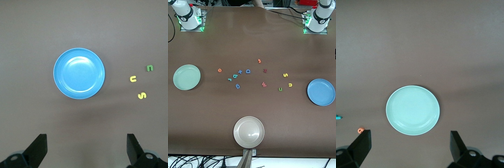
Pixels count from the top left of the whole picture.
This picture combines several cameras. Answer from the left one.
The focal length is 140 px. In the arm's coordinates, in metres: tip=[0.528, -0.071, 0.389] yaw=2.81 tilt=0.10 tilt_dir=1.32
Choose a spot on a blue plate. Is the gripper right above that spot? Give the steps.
Blue plate: at (78, 73)
Spot straight below the gripper: (92, 82)
Error right in the image ≈ -0.053 m
Error up in the image ≈ 0.039 m
Image right, in the arm's axes = (cos(yaw), sin(yaw)) = (cos(2.81), sin(2.81)) = (-0.946, 0.326)
Image up, in the arm's axes = (-sin(yaw), cos(yaw)) = (-0.326, -0.946)
Move = error right × image right + error up × image up = -0.053 × (-0.946, 0.326) + 0.039 × (-0.326, -0.946) = (0.037, -0.054) m
Target = tip + move = (0.528, -0.071) + (0.037, -0.054) = (0.565, -0.125) m
Length of the move = √(0.037² + (-0.054)²) = 0.065 m
Lined up (within 0.02 m)? 0.065 ≥ 0.02, so no
